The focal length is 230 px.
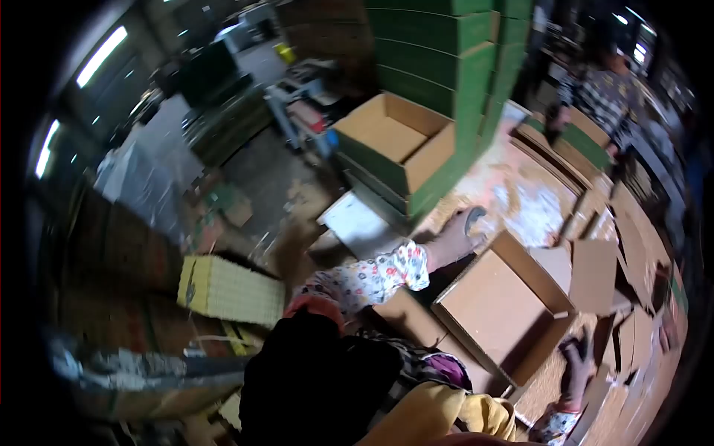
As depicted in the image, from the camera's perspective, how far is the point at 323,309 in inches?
10.66

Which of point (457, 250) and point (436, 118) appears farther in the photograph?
point (436, 118)

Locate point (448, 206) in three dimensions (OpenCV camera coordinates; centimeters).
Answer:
(25.8, -6.9, 75.8)

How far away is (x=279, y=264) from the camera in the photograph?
1384 millimetres

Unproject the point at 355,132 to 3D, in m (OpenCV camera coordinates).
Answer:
(-0.049, -0.249, 0.570)

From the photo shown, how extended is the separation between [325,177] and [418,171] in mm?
1223

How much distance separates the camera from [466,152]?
68.4 centimetres

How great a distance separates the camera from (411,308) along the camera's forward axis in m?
0.54

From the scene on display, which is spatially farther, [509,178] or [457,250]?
[509,178]

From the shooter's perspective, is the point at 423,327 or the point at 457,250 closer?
the point at 457,250

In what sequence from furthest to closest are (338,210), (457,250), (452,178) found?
1. (338,210)
2. (452,178)
3. (457,250)

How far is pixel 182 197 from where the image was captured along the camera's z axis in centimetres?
164.0

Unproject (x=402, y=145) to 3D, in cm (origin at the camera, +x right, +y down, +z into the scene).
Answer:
(8.2, -23.5, 62.6)

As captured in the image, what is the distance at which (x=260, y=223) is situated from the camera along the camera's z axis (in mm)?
1653

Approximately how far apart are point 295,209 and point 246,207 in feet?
1.39

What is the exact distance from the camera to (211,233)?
1140 mm

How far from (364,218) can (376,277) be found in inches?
17.36

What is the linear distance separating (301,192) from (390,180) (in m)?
1.32

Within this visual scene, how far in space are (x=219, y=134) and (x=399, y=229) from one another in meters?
1.98

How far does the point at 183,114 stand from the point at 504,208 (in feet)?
10.35

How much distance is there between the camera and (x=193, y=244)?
1083 mm

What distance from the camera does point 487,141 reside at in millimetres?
772

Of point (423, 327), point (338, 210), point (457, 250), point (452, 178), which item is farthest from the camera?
point (338, 210)
